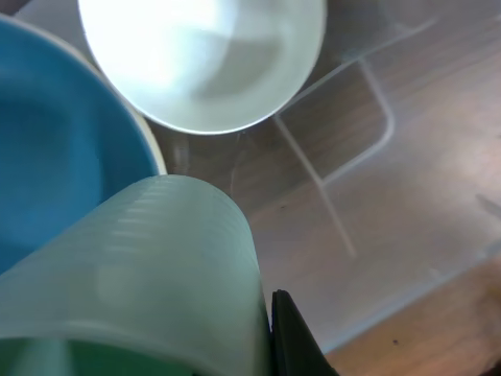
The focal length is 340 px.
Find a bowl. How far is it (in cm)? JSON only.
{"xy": [207, 61], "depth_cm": 21.5}
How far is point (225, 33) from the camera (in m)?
0.211
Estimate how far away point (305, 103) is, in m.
0.253
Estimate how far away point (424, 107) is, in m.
0.263
